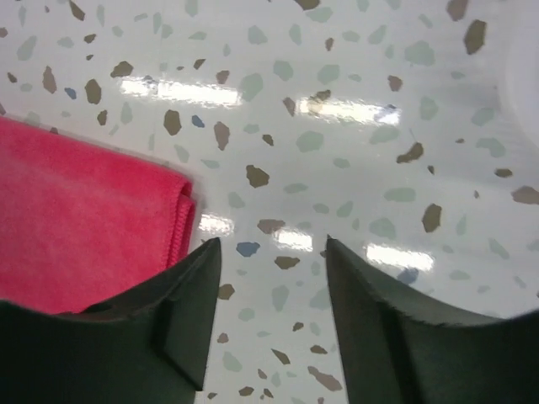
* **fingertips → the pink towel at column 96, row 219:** 189 millimetres
